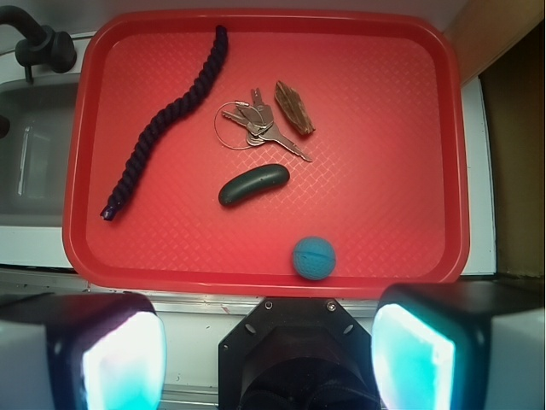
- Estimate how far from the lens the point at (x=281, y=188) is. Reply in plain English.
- Depth: 0.29 metres.
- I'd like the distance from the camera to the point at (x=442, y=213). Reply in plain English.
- The camera is 0.28 metres from the point at (x=442, y=213).
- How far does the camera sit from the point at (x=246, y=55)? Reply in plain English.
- It's about 0.30 metres away.
